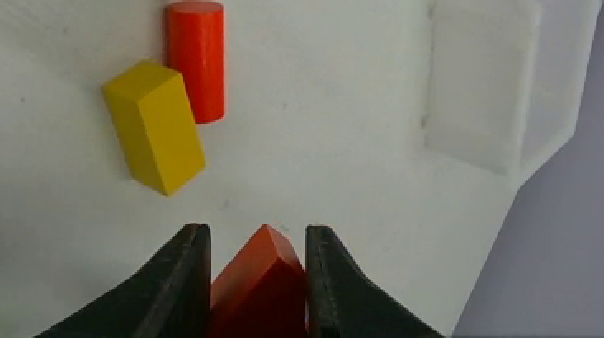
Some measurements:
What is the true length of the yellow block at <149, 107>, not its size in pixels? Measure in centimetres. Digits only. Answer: 5.6
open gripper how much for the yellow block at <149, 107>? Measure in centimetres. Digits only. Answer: 3.4
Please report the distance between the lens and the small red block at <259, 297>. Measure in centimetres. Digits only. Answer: 12.6
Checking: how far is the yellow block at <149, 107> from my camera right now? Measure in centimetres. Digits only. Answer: 25.9
